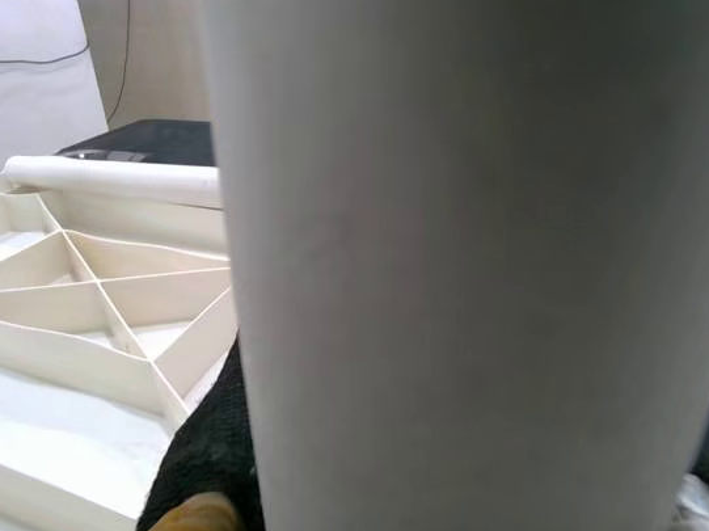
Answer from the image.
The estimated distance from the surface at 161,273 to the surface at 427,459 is 0.252 meters.
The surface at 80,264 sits 0.277 meters from the camera.
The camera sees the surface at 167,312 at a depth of 0.255 meters.
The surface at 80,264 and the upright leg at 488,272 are 0.279 meters apart.
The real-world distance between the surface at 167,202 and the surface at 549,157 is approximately 0.323 meters.
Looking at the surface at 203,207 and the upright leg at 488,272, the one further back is the surface at 203,207.
